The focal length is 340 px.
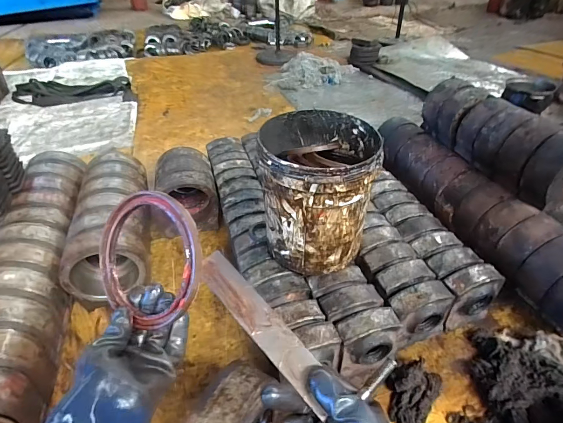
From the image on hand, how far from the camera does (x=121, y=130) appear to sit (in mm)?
1969

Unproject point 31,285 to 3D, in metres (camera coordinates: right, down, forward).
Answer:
(-0.642, 0.191, 0.903)

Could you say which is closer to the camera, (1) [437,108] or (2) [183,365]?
(2) [183,365]

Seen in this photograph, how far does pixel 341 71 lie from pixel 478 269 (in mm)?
2079

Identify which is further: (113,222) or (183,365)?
(183,365)

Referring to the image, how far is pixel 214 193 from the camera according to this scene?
1.231 m

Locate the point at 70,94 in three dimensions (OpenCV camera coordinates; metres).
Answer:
(-1.442, -0.802, 2.394)

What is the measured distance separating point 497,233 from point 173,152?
1165 mm

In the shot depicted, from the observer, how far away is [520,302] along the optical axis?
1.033 metres

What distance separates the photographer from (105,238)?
1.425ft

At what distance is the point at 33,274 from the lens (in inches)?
36.26

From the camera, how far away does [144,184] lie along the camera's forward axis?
4.326ft

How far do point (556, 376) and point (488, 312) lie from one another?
0.784ft

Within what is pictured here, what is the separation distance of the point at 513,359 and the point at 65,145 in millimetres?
2167

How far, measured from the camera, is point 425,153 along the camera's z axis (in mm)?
1303

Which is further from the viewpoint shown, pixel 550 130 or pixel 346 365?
pixel 550 130

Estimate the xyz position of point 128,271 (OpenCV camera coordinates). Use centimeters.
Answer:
(-46.8, 18.6, 106.6)

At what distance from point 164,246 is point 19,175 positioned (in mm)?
515

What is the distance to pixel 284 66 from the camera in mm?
2747

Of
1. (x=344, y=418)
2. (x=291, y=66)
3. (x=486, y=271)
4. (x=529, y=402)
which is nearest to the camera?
(x=344, y=418)

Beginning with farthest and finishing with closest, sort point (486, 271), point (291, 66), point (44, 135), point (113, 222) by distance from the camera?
point (291, 66) → point (44, 135) → point (486, 271) → point (113, 222)

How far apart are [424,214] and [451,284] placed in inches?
11.09

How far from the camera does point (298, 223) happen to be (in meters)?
0.798
